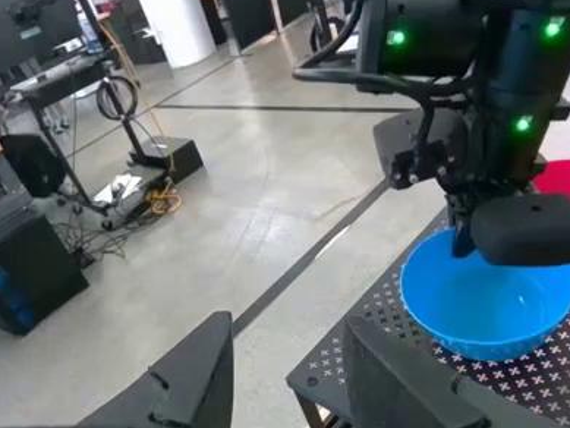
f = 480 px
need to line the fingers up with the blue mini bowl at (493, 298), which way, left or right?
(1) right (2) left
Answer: 1
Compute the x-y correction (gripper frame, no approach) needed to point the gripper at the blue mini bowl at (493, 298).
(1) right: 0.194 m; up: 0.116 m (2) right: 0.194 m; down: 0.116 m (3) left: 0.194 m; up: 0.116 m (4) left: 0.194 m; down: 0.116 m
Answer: 2
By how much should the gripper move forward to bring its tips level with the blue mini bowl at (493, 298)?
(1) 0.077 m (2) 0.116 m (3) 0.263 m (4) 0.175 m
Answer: 3
